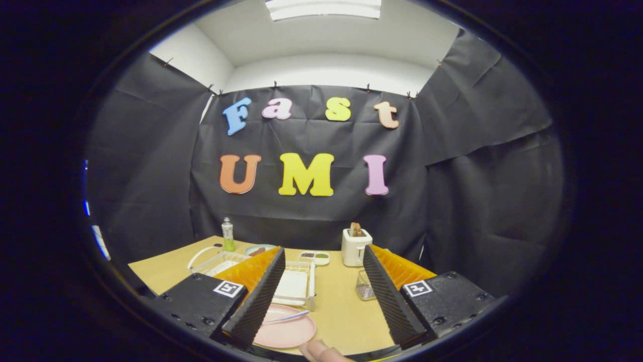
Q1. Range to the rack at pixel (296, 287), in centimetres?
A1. Its depth is about 43.3 cm.

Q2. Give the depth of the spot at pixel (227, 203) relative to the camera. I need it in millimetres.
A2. Looks like 935 mm.

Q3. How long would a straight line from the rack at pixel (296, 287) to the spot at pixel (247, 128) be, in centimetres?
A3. 113.9 cm or so.

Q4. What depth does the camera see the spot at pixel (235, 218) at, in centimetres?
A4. 93.6 cm from the camera.

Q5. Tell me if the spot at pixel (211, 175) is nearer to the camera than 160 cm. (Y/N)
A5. Y

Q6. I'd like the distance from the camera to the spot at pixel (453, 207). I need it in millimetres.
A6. Somewhere near 703 mm.

